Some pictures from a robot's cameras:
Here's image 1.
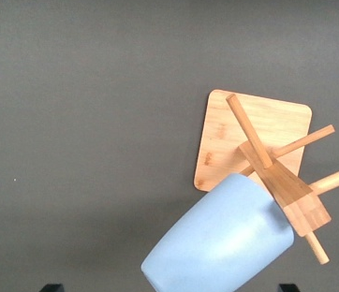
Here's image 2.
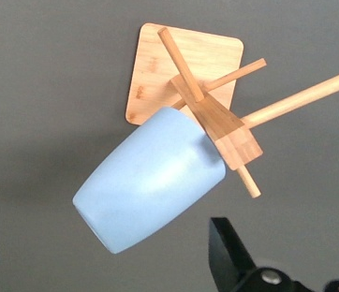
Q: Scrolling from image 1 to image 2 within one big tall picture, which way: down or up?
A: down
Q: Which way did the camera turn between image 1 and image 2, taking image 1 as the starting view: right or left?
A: right
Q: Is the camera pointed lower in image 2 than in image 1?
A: yes
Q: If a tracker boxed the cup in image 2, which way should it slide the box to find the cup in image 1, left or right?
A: right
